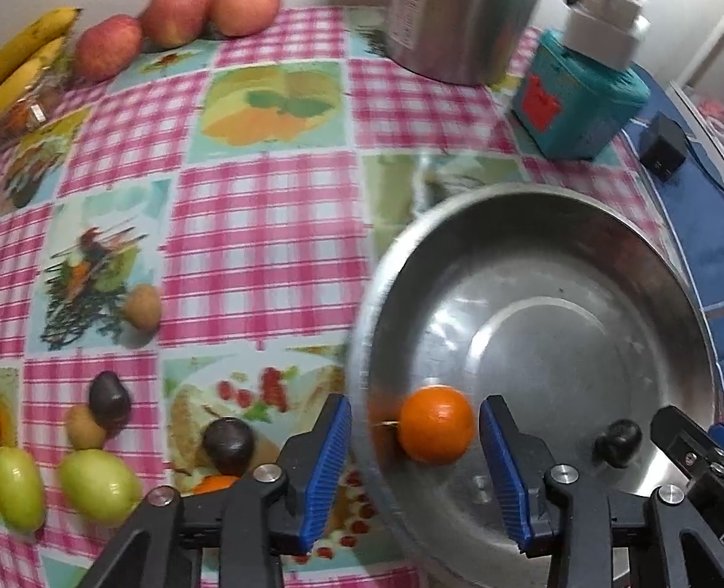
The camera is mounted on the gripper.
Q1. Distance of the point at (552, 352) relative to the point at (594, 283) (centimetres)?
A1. 6.0 cm

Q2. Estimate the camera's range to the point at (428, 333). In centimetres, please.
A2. 18.5 cm

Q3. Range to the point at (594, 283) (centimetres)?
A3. 20.2 cm

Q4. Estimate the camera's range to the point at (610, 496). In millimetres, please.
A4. 61 mm

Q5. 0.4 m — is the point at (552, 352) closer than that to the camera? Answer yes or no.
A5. yes

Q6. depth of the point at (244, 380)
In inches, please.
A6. 6.9 in

